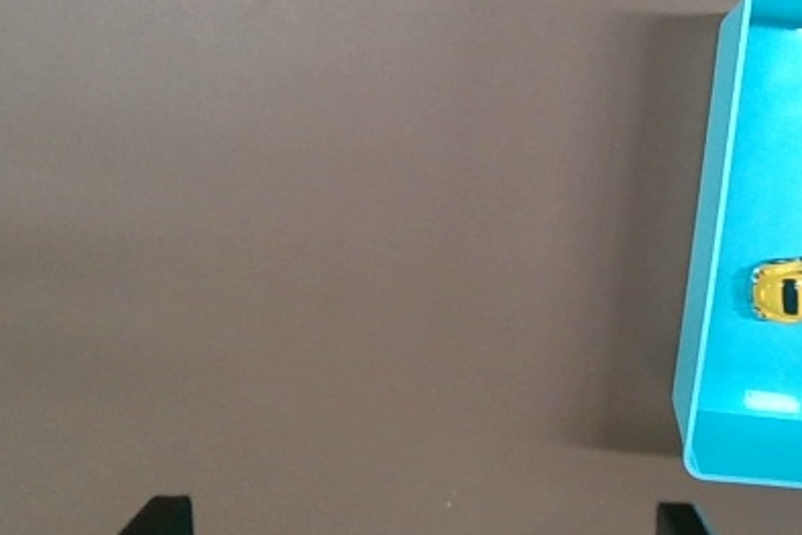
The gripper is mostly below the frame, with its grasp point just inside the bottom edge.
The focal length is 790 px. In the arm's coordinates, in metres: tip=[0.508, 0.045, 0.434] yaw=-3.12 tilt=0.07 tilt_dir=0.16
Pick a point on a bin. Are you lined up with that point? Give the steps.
Bin: pixel (705, 251)
Spot straight below the gripper: (502, 239)
Offset right in the picture ≈ 0.137 m
Offset up in the picture ≈ 0.000 m
Picture right, in the arm's axes = (cos(yaw), sin(yaw)) = (cos(-3.12), sin(-3.12)) = (-1.000, -0.022)
Picture up, in the arm's axes = (-sin(yaw), cos(yaw)) = (0.022, -1.000)
Move = offset right × picture right + offset up × picture up = 0.137 × (-1.000, -0.022) + 0.000 × (0.022, -1.000) = (-0.137, -0.003) m
Goal = tip + move = (0.508, 0.045) + (-0.137, -0.003) = (0.371, 0.042) m
Distance to move = √((-0.137)² + (-0.003)²) = 0.137 m
Lined up (within 0.02 m)? 0.137 ≥ 0.02, so no
